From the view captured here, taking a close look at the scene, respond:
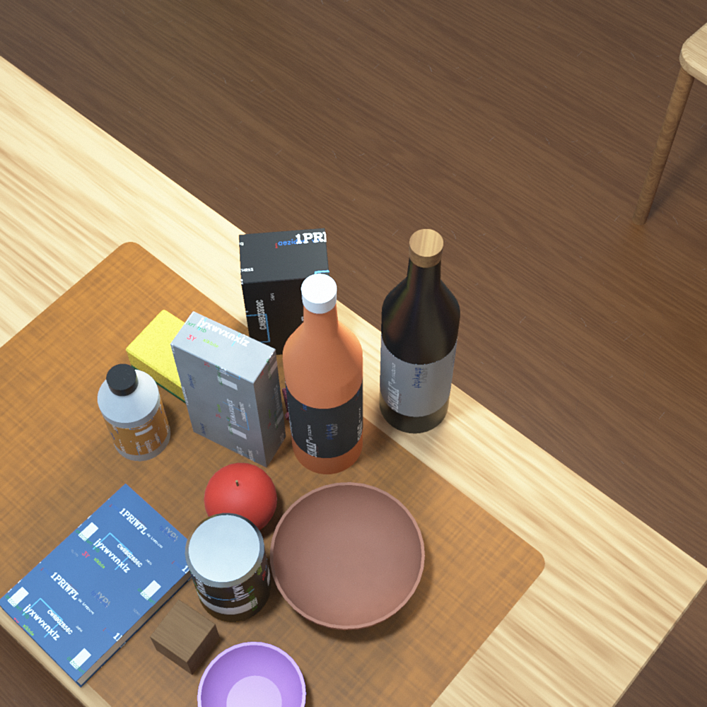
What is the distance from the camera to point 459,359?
7.401ft

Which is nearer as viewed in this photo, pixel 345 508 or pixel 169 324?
pixel 345 508

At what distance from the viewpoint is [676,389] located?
2221 mm

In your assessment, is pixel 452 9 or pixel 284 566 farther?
pixel 452 9

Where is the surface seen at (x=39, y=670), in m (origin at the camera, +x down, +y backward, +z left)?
(0.513, -1.968, 0.508)

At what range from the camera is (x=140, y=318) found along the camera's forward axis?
1391 mm

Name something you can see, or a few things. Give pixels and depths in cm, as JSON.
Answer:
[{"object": "bowl", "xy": [347, 556], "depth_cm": 124.1}]

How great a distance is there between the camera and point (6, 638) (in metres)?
2.00

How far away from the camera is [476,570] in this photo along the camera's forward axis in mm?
1236

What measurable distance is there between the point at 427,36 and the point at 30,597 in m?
1.80

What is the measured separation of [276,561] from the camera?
1205mm

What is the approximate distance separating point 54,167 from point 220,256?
0.825 feet

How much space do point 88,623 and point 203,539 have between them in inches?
6.18

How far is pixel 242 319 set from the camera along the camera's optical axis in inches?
54.71

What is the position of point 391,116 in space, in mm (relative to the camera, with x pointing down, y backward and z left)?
(-498, -2553, -79)

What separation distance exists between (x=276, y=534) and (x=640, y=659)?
377 mm

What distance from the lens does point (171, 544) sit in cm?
122.8

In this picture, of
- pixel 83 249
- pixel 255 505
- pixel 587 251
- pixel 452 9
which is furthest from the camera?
pixel 452 9
